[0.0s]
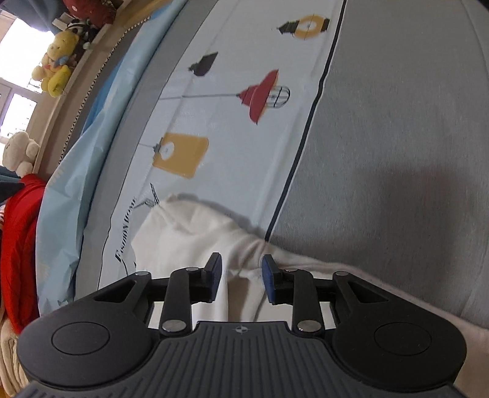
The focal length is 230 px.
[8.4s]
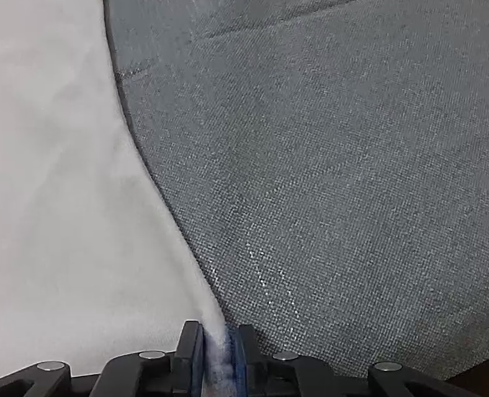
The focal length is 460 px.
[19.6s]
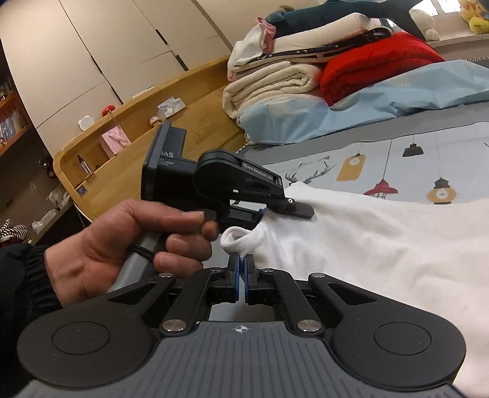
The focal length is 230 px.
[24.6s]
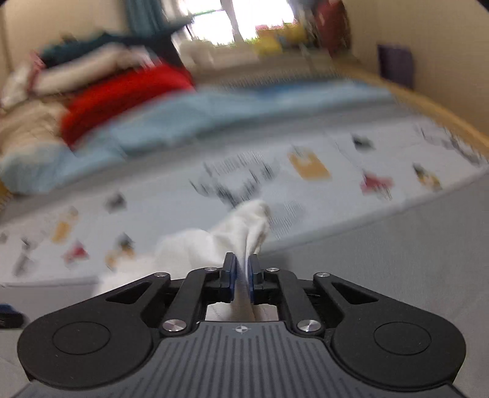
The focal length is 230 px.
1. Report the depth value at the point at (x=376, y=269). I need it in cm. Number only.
25.1
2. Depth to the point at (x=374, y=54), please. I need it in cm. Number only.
96.5
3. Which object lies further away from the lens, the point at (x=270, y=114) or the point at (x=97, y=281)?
point at (x=270, y=114)
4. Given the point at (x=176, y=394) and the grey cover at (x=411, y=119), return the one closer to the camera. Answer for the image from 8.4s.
point at (x=176, y=394)
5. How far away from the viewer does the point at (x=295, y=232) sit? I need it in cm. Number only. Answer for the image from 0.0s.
19.7
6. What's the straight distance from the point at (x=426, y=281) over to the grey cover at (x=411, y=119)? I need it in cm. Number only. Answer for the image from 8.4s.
7.2
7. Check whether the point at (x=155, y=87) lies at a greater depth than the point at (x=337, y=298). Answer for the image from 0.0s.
Yes.
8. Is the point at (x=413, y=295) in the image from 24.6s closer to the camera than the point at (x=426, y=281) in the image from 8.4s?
No.
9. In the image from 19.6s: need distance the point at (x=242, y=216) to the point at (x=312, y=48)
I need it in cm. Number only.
93.6
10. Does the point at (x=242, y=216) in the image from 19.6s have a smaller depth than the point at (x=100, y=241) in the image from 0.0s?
Yes.
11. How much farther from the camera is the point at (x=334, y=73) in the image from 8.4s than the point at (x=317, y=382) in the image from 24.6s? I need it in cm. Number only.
17.3
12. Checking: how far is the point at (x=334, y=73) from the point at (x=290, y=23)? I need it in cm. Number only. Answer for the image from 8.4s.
3.9
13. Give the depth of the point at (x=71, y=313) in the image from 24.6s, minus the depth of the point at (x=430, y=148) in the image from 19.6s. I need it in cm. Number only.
-34.2
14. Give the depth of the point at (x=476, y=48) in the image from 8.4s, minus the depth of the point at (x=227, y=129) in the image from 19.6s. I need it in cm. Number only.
-113.4
